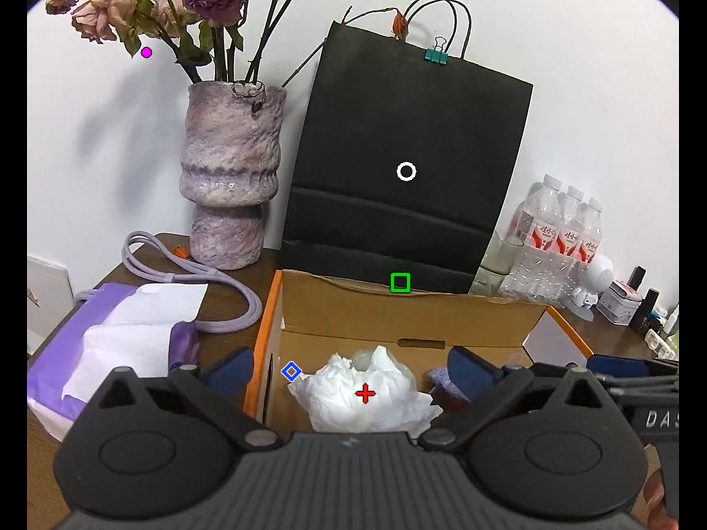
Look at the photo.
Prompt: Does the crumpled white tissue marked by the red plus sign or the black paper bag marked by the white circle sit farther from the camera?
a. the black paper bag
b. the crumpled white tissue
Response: a

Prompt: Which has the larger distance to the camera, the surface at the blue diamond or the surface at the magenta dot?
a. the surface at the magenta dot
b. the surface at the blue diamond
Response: a

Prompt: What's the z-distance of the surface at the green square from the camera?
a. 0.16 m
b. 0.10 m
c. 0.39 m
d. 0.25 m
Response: c

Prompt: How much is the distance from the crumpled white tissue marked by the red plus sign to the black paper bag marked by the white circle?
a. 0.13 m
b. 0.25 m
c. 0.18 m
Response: b

